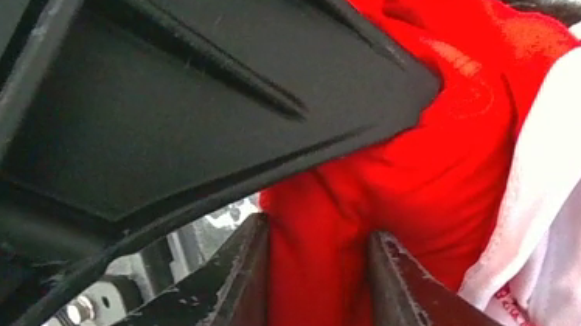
- For alignment with the red fabric located at (429, 187), what lateral step should the arm take? Tell me briefly.
- Best guess: 2.3 cm right.
